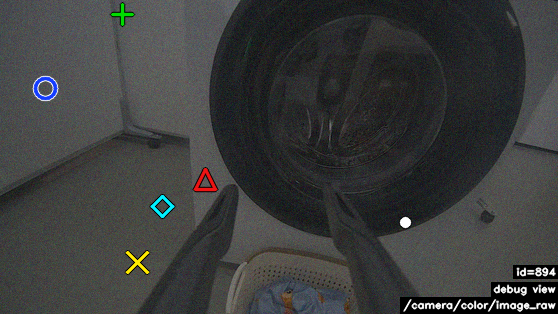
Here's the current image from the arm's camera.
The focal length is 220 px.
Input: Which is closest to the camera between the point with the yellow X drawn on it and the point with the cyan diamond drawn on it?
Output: The point with the yellow X drawn on it and the point with the cyan diamond drawn on it differ in depth, and the closer of them is the point with the yellow X drawn on it.
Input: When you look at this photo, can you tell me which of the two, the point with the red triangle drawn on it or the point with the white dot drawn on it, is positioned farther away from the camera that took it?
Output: Measured from the camera, the farther of the point with the red triangle drawn on it and the point with the white dot drawn on it is the point with the red triangle drawn on it.
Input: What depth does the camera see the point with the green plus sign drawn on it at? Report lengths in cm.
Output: Relative to the camera, the point with the green plus sign drawn on it sits at a depth of 70.2cm.
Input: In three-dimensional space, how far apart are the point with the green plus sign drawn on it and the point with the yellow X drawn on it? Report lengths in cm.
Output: The point with the green plus sign drawn on it and the point with the yellow X drawn on it are 78.7cm apart.
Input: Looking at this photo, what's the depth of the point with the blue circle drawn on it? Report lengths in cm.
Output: The camera sees the point with the blue circle drawn on it at a depth of 58.9cm.
